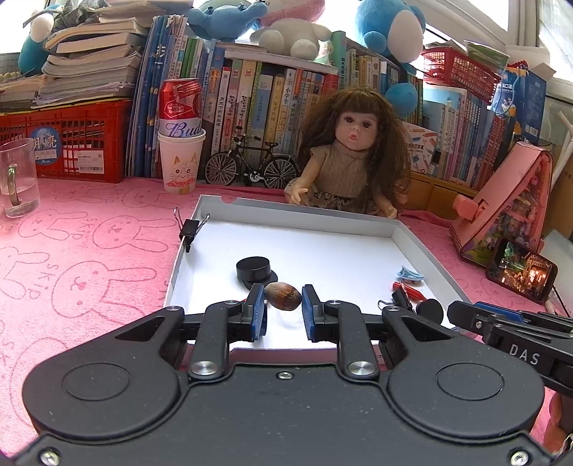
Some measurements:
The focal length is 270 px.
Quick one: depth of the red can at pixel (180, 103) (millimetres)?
333 mm.
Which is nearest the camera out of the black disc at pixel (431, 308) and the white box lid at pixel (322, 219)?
The black disc.
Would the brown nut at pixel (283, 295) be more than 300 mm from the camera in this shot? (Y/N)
N.
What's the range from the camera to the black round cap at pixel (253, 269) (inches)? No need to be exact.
10 in.
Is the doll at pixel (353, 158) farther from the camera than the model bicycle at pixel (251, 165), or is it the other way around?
The model bicycle.
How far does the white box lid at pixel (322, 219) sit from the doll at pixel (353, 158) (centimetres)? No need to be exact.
12 cm.
